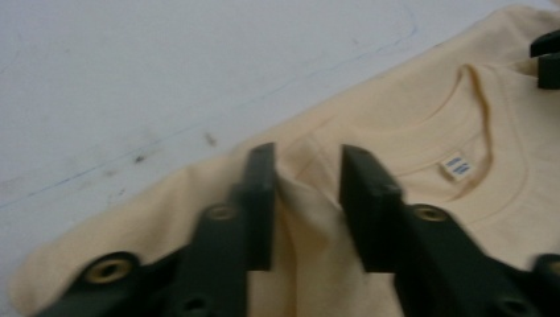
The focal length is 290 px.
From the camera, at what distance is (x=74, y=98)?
13.1 centimetres

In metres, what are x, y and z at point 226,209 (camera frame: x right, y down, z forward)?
(-0.014, 0.013, 0.073)

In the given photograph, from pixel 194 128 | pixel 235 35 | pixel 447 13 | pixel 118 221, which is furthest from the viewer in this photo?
pixel 447 13

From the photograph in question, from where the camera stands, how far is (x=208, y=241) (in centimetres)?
6.2

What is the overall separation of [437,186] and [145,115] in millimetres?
146

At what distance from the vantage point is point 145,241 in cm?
9.0

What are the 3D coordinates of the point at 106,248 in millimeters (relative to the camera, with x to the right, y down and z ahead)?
(-53, 27, 87)

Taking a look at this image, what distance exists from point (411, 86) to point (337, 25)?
0.211 ft

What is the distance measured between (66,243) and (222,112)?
0.08 m

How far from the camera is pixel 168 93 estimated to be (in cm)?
14.2

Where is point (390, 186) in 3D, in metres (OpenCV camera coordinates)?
(0.029, 0.007, 0.077)

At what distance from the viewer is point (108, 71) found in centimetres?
14.1

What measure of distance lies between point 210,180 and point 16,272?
0.06 meters

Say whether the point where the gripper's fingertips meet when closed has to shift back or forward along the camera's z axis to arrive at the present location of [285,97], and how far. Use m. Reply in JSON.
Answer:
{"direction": "forward", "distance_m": 0.043}

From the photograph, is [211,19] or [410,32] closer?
[211,19]

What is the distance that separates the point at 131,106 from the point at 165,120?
0.02 metres

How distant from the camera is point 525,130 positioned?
18.2cm

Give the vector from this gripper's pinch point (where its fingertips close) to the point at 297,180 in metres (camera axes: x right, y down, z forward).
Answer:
(-0.002, 0.001, 0.005)

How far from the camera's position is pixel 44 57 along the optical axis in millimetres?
137

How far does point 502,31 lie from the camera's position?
0.730 feet

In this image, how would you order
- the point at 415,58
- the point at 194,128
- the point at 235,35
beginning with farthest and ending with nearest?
the point at 415,58, the point at 235,35, the point at 194,128

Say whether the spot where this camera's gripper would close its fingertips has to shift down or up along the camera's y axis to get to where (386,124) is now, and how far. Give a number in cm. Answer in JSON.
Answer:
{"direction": "up", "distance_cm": 2.7}

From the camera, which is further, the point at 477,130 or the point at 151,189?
the point at 477,130

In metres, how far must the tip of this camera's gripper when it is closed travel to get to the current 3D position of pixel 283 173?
0.009

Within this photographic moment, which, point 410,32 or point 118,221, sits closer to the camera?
point 118,221

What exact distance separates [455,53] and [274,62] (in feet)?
0.44

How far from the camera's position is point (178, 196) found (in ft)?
0.32
